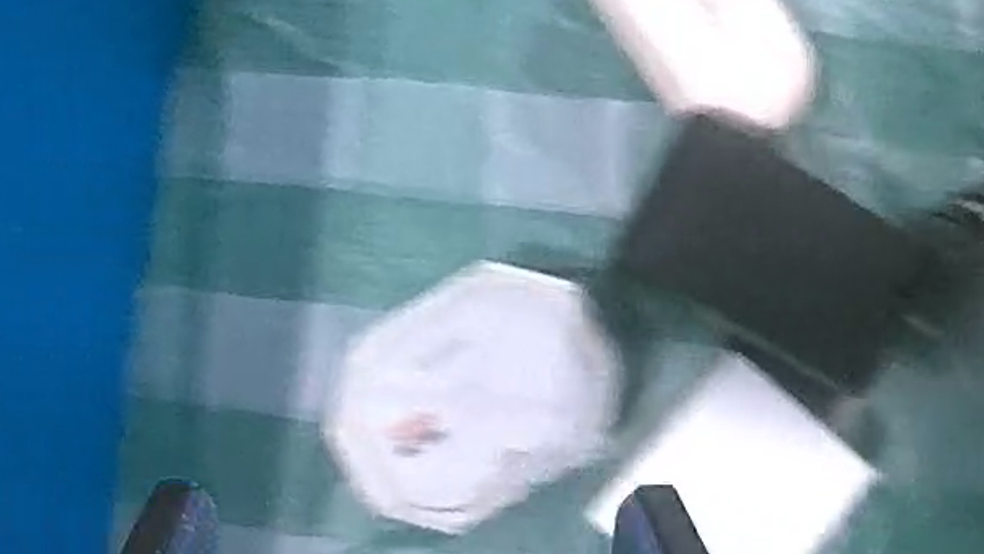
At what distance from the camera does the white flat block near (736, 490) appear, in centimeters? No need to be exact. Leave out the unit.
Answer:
21
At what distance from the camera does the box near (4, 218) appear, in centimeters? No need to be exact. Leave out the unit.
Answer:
19
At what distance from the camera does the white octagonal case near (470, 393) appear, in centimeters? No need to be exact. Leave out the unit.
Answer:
23
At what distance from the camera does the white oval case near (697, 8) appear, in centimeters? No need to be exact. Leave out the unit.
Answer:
22
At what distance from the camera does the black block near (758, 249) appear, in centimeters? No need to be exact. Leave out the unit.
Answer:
20
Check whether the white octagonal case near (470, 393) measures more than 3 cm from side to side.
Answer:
yes
